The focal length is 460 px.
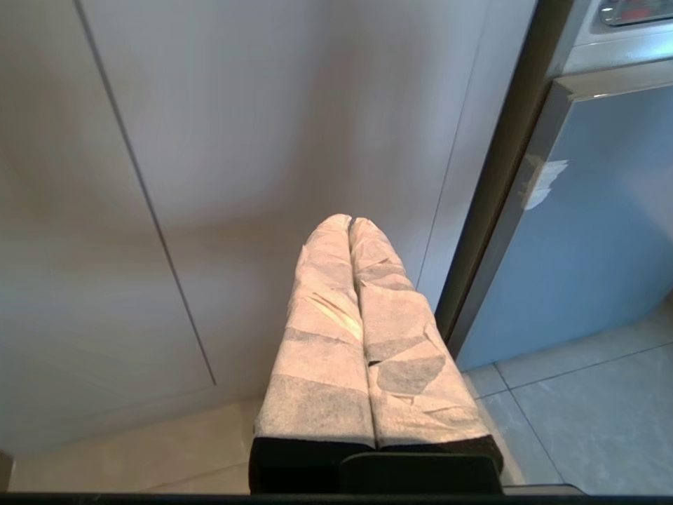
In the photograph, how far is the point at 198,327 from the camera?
2.815 ft

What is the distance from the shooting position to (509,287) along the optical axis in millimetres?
944

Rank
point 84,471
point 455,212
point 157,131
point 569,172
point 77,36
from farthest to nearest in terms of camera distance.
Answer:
point 84,471 > point 455,212 > point 569,172 > point 157,131 > point 77,36

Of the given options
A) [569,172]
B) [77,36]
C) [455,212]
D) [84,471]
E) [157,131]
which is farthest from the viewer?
[84,471]

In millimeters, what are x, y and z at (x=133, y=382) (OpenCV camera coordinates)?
(-426, 271, 933)

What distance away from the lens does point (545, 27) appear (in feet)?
2.056

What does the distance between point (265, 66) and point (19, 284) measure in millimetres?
473

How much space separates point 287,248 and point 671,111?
60.3 cm

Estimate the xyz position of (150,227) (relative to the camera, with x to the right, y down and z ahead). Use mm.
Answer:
(-268, -36, 644)

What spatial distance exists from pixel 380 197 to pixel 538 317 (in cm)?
57.6

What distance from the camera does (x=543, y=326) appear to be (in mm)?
1156

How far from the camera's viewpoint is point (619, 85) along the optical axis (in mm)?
649

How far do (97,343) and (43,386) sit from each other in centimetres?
16.5

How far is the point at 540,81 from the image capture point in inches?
26.13

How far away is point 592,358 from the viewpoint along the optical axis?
4.192ft

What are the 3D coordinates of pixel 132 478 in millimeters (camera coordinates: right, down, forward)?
(-460, 508, 1001)

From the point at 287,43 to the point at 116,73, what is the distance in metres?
0.188

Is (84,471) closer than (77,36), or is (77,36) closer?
(77,36)

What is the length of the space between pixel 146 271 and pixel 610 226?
0.826 meters

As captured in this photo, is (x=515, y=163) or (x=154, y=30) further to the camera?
(x=515, y=163)

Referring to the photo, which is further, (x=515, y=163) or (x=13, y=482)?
(x=13, y=482)

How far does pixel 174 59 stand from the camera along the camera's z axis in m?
0.487

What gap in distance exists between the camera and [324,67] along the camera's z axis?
0.554 m
